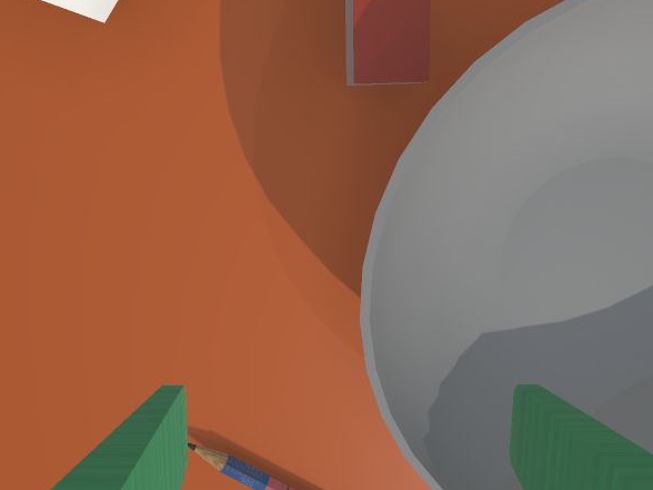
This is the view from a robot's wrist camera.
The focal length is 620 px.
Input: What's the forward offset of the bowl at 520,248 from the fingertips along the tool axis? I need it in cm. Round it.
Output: 12
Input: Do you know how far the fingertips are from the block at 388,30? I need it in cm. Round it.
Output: 12
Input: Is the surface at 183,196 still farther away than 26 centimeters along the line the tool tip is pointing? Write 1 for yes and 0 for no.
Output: 0
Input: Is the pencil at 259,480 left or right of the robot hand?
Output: left
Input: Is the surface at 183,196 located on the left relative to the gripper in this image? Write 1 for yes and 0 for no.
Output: 1
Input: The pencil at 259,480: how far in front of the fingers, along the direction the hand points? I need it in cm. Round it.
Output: 12
